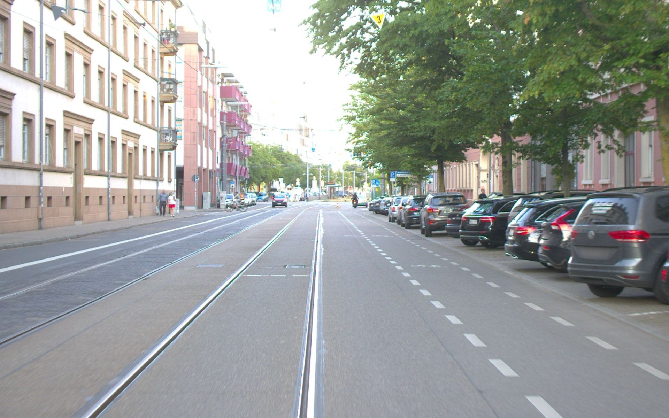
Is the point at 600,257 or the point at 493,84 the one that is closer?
the point at 600,257

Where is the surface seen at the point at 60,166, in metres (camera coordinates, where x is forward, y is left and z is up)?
(46.54, 10.58, 1.50)

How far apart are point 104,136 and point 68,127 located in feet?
24.0

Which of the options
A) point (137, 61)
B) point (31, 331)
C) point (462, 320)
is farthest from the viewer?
point (137, 61)

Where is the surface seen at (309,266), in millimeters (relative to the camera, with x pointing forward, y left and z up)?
(23273, 440, -1190)

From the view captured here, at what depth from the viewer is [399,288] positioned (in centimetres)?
1853

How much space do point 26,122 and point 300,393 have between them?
3469 centimetres

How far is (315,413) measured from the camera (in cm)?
805

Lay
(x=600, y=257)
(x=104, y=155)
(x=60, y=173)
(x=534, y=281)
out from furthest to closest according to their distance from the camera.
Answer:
(x=104, y=155), (x=60, y=173), (x=534, y=281), (x=600, y=257)

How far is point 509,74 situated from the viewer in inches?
1072

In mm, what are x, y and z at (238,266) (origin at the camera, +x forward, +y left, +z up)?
(23043, 1804, -1188)

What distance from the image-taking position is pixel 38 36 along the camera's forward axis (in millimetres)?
43990

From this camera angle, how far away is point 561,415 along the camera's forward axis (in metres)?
8.39

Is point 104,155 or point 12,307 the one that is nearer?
point 12,307

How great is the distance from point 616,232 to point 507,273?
5.88 meters

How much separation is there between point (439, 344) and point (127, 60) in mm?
51724

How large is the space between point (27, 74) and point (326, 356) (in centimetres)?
3305

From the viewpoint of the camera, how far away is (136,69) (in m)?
64.5

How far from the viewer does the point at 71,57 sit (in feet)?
160

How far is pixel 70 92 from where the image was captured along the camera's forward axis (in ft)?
159

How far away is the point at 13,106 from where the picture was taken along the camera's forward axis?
39.9 m

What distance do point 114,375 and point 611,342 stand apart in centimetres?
554

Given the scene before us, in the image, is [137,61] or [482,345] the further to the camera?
[137,61]
